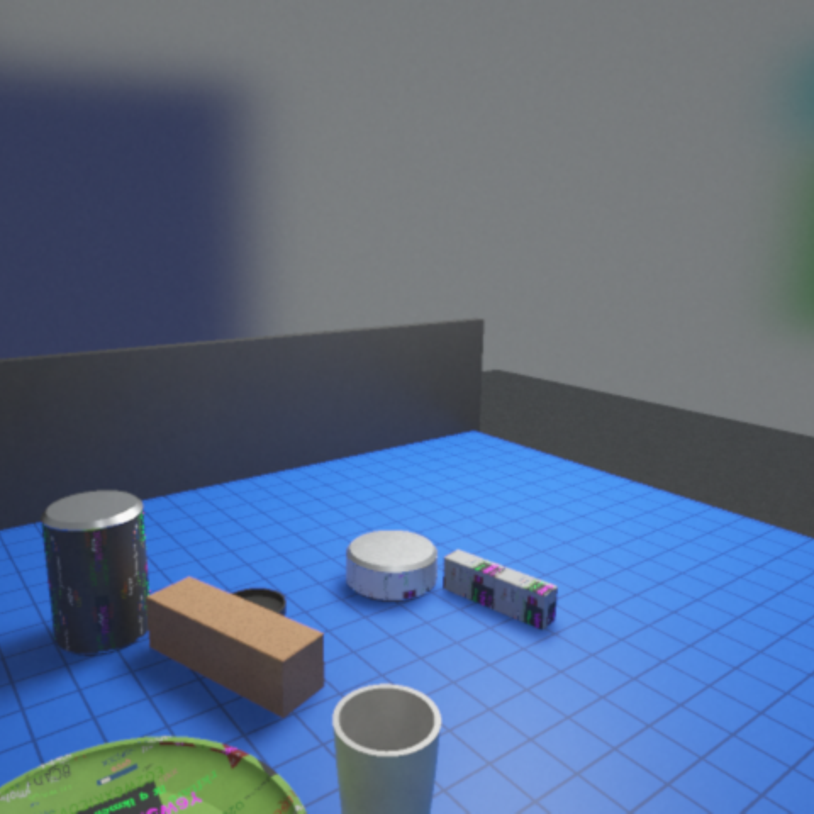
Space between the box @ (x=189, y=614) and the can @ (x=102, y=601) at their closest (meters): 0.011
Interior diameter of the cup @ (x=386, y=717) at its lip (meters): 0.050
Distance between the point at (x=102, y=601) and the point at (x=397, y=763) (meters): 0.293
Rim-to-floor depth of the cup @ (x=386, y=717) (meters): 0.070
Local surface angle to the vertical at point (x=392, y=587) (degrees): 0
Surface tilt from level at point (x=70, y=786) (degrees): 24
